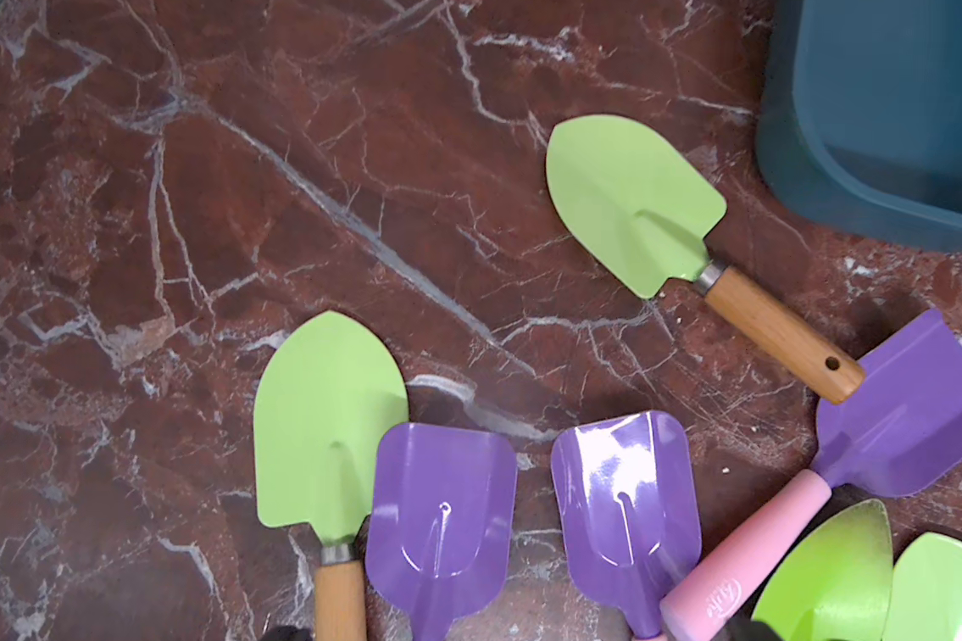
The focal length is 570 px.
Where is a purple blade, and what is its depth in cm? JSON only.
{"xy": [624, 476], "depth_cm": 27.3}
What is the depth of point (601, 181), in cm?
30.6
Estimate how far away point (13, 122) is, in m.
0.296
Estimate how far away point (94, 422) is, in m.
0.283
